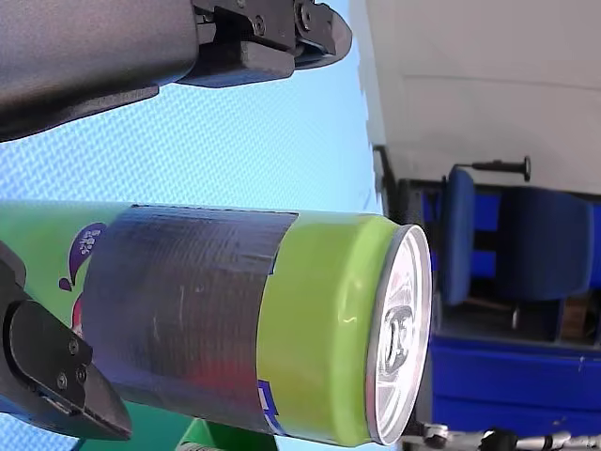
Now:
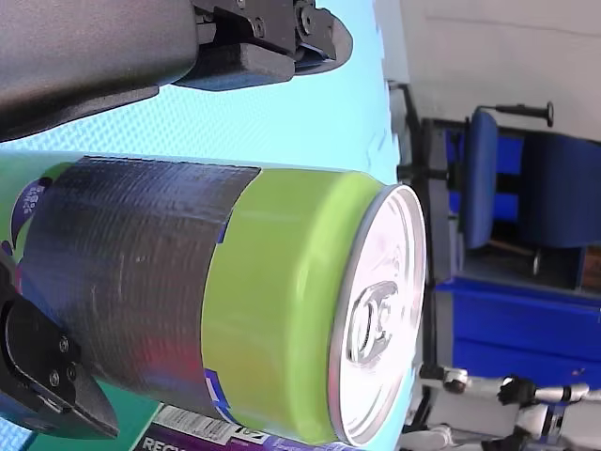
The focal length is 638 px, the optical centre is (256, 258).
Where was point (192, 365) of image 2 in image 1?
[246, 378]
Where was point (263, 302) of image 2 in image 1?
[310, 319]
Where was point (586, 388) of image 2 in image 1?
[568, 436]
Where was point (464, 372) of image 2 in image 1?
[444, 427]
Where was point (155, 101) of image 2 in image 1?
[167, 160]
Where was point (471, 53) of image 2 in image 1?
[448, 110]
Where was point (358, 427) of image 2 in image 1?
[385, 428]
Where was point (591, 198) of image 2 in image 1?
[569, 250]
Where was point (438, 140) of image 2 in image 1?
[415, 200]
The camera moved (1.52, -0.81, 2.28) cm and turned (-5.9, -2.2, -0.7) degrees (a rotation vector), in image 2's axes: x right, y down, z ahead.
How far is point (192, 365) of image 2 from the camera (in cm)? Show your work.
In image 1: (246, 378)
Lens distortion: small
Corrected for the turn = (246, 378) rotated by (5.9, 2.2, 0.7) degrees = (269, 311)
Shift in x = 269 − 192 = 77 px
Pixels from centre = 269 − 256 = 13 px
Depth = (focal length × move right − pixels from centre × move ahead) ÷ shift = (638 × 1.52 − 13 × 2.28) ÷ 77 = (969.76 − 29.64) ÷ 77 = 940.12 ÷ 77 = 12.2 cm
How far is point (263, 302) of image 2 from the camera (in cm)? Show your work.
In image 1: (310, 319)
Lens distortion: small
Corrected for the turn = (310, 319) rotated by (5.9, 2.2, 0.7) degrees = (334, 254)
Shift in x = 334 − 263 = 71 px
Pixels from centre = 334 − 256 = 78 px
Depth = (focal length × move right − pixels from centre × move ahead) ÷ shift = (638 × 1.52 − 78 × 2.28) ÷ 71 = (969.76 − 177.84) ÷ 71 = 791.92 ÷ 71 = 11.2 cm
